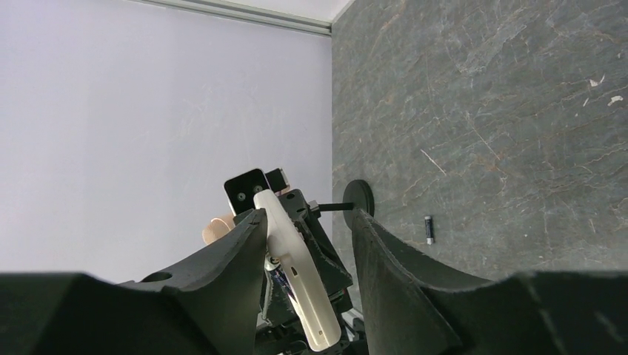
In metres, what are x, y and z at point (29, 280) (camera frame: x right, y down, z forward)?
(-0.030, 0.011, 0.034)

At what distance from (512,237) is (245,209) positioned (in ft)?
1.005

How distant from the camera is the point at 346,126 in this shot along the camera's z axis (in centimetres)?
76.2

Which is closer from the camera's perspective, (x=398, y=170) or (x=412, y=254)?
(x=412, y=254)

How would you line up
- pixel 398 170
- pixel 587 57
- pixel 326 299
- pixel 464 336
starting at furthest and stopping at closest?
pixel 398 170, pixel 587 57, pixel 326 299, pixel 464 336

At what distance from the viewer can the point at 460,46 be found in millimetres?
444

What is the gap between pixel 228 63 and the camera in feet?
2.703

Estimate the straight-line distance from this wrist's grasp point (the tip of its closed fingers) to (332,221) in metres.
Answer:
0.688

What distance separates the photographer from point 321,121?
91.2 cm

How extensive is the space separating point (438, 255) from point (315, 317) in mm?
395

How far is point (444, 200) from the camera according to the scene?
47.0 centimetres

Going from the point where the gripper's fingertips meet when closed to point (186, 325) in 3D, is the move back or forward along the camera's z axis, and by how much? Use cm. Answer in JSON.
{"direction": "back", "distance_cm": 9.4}

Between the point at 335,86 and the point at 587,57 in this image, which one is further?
the point at 335,86

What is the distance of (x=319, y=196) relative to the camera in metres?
0.905

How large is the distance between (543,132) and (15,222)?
0.932 m

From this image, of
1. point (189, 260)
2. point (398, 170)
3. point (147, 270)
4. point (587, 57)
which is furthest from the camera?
point (147, 270)

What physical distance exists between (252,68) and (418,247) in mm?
615

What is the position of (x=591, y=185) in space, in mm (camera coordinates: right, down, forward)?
(262, 7, 298)

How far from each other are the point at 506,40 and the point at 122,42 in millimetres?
780

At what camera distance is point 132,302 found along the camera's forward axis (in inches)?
1.69

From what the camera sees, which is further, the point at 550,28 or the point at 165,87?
the point at 165,87

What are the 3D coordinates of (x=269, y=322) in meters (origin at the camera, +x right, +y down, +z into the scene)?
(-0.029, 0.099, 0.219)

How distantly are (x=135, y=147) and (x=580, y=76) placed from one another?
2.629 feet

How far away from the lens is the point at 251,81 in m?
0.845

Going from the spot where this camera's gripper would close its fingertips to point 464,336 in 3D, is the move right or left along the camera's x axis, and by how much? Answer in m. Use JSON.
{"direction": "right", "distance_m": 0.024}

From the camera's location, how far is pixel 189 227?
78.1cm

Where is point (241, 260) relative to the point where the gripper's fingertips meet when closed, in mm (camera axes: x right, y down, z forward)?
(-19, 7, -56)
